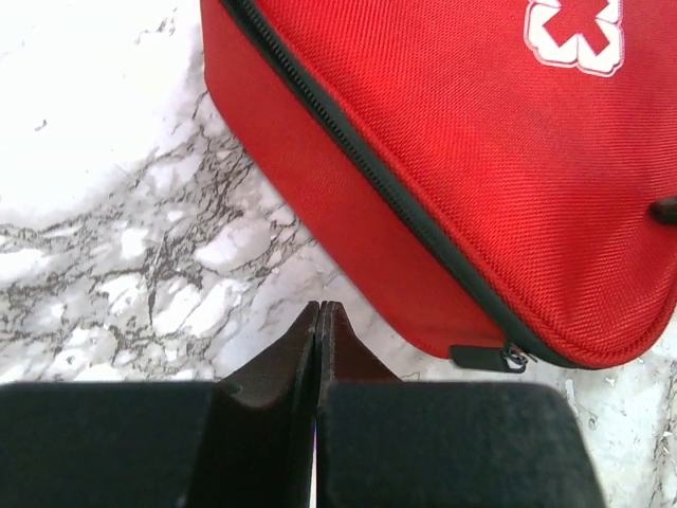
From the wrist camera view, how far is the red case at x=473, y=152 from the fingertips?
About 3.0 in from the red case at x=473, y=152.
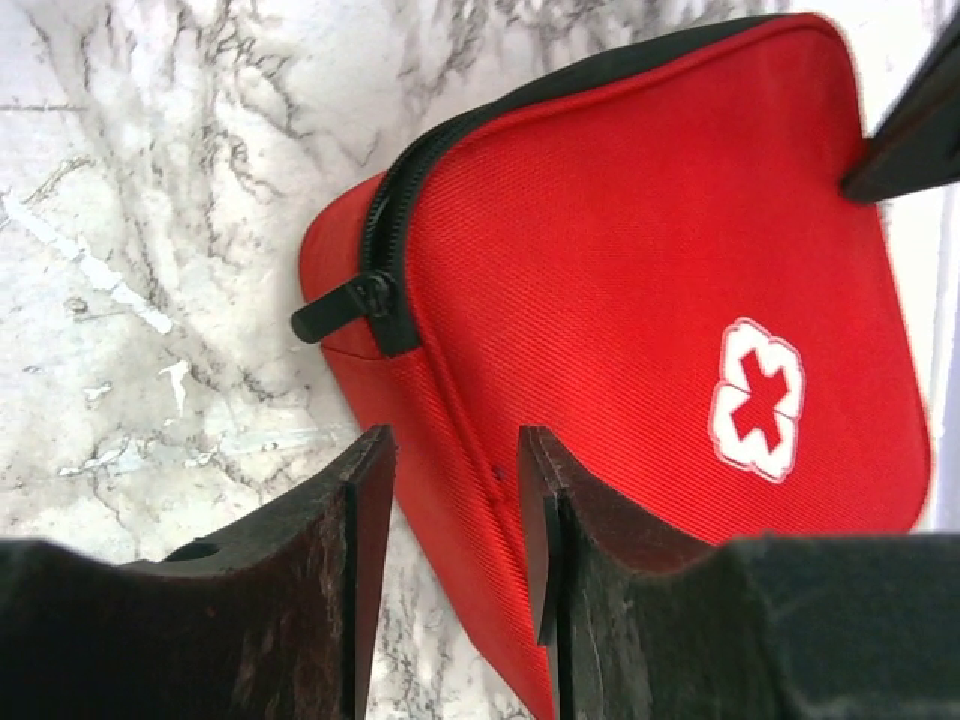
From the wrist camera view, how far is the red case at x=621, y=255 from the fingertips?
About 3.3 in from the red case at x=621, y=255.
